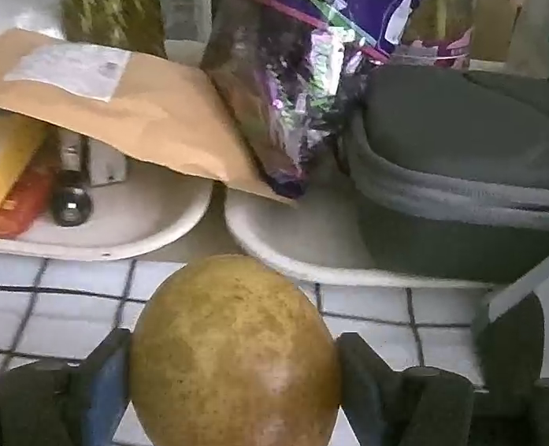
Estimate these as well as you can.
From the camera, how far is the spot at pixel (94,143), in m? 0.333
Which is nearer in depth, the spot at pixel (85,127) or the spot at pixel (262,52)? spot at pixel (85,127)
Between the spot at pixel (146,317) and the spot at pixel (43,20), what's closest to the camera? spot at pixel (146,317)
